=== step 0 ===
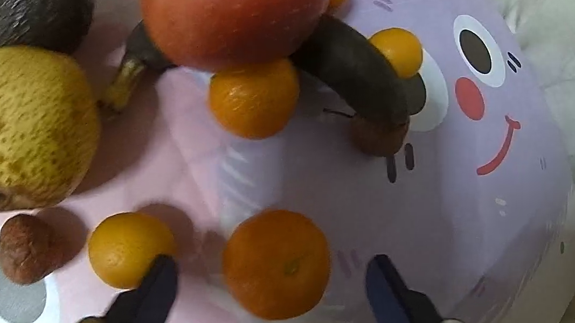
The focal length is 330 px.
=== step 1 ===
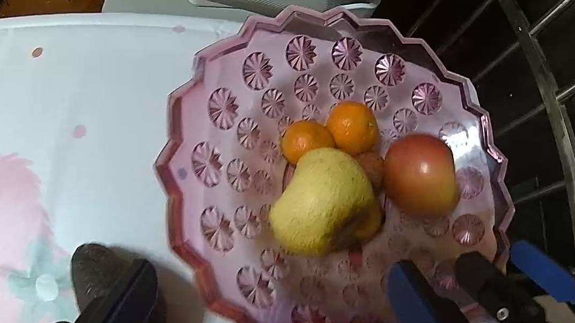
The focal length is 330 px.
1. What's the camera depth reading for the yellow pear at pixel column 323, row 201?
190 mm
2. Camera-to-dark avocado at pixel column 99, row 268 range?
178 mm
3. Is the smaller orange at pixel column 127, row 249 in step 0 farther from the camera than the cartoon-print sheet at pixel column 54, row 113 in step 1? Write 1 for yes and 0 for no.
0
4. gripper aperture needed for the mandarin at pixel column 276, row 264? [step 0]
43 mm
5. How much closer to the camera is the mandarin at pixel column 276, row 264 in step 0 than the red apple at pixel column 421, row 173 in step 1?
101 mm
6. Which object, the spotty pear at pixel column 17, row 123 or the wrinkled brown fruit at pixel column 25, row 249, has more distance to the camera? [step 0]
the wrinkled brown fruit
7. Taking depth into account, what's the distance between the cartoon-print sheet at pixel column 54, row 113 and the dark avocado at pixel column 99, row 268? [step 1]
155 mm
